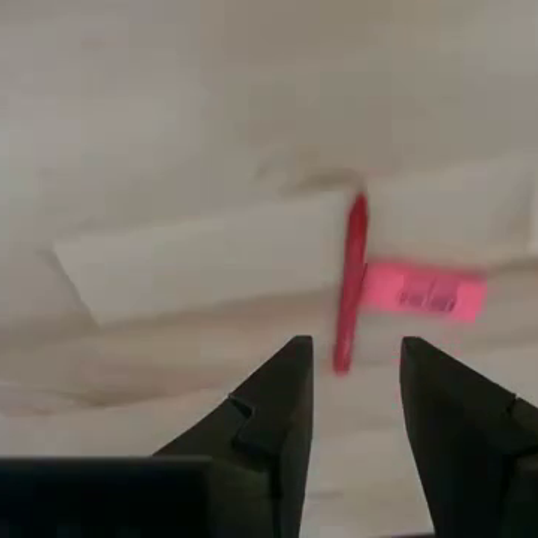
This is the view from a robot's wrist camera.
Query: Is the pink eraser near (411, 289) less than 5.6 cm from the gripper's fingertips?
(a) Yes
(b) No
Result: b
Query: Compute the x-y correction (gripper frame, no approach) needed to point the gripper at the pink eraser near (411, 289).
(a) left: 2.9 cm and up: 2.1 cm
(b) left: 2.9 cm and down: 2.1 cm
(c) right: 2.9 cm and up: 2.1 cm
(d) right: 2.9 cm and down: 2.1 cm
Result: d
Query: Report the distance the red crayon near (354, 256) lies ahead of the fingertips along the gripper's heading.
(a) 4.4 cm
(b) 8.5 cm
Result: b
